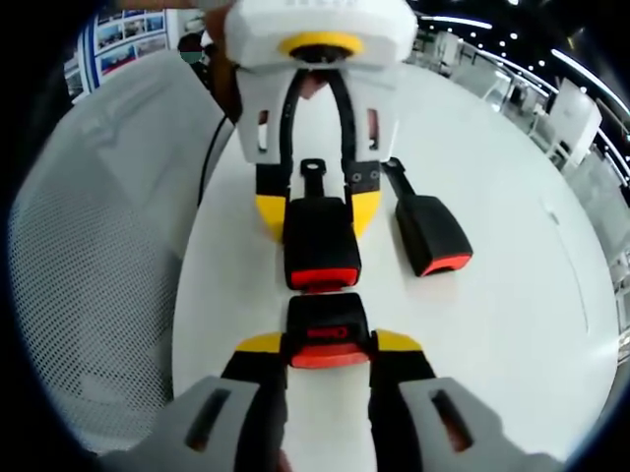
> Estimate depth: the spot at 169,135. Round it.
I'd say 17 centimeters.
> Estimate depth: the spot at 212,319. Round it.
I'd say 13 centimeters.
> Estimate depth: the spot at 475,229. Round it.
I'd say 19 centimeters.
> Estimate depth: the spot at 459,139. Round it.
I'd say 31 centimeters.
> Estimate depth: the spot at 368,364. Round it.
I'd say 12 centimeters.
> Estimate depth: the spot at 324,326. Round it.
I'd say 11 centimeters.
